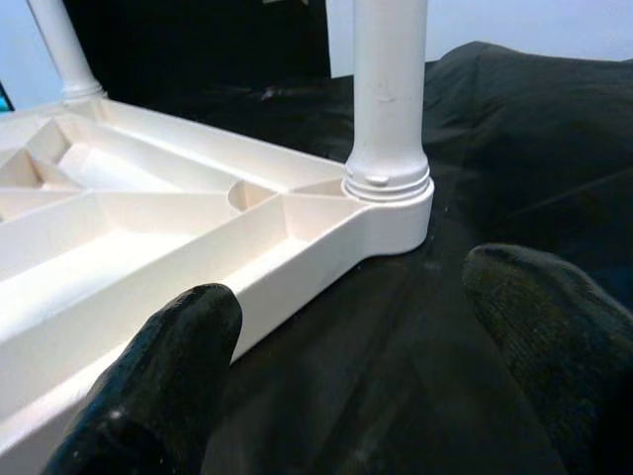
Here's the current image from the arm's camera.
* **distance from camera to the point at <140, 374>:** 63 mm
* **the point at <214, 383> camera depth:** 81 mm
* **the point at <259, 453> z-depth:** 140 mm
